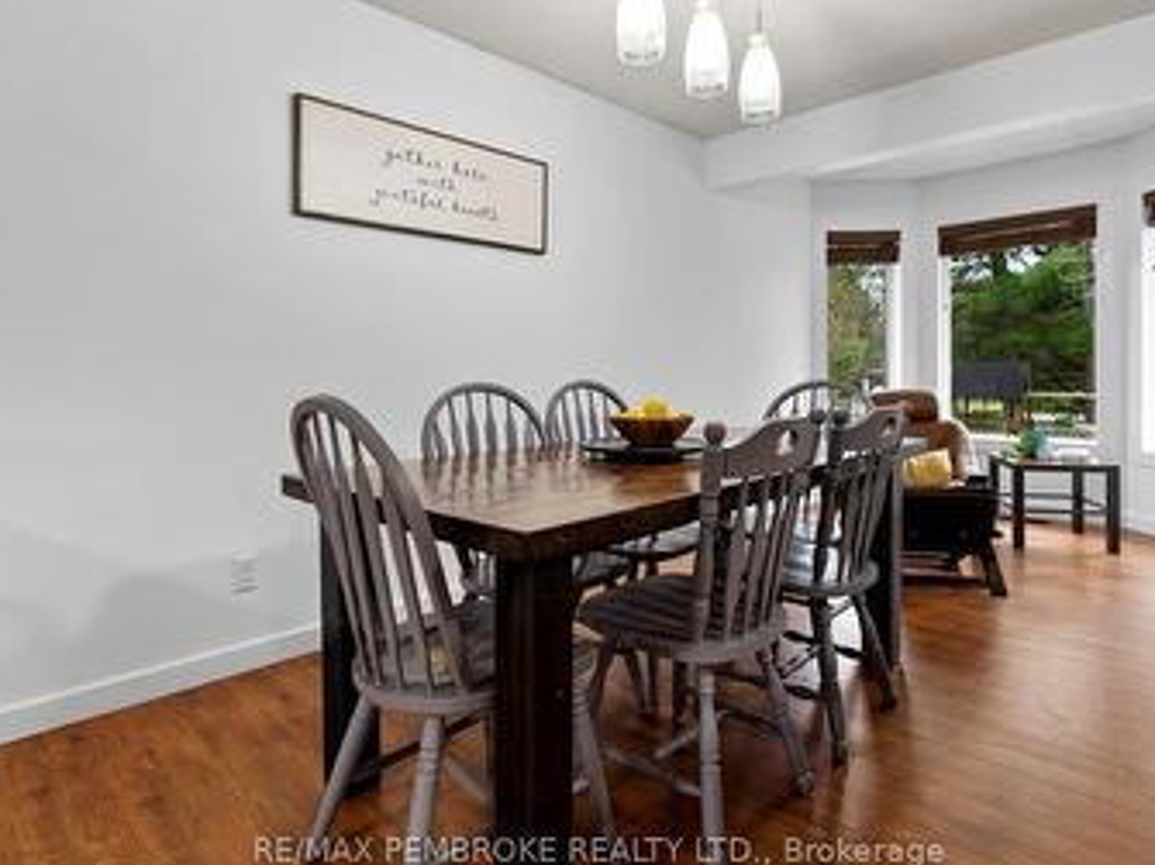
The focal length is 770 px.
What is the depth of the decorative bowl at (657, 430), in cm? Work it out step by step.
Opposite edges: (610, 420), (693, 421)
Physical size ≈ 23.1 cm
Size in the image = sqrt((693 - 610)^2 + (421 - 420)^2) = 83 px
Distance from the camera = focal length * physical size / size in the image = 770 * 23.1 / 83 = 214.3 cm
